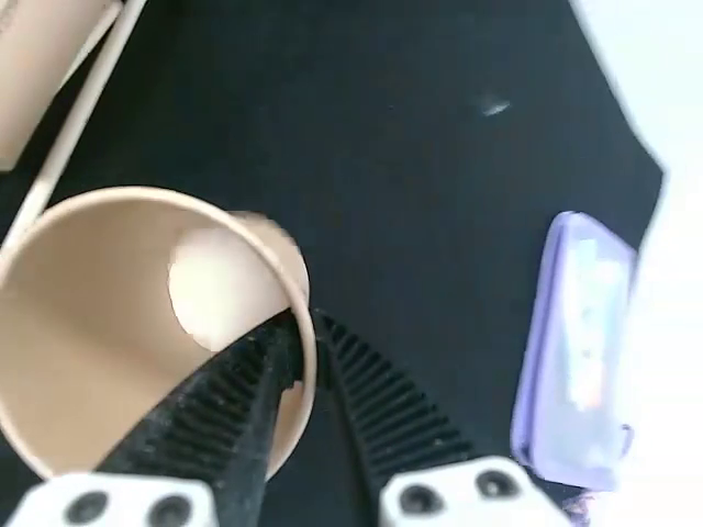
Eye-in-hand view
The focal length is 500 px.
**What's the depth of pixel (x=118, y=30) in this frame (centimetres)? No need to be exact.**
20 centimetres

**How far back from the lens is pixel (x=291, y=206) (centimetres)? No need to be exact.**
24 centimetres

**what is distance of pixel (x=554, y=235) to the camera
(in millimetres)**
386 millimetres

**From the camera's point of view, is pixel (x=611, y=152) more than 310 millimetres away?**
Yes

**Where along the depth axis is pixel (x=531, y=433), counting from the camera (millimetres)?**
359 millimetres

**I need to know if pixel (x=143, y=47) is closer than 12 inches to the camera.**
Yes

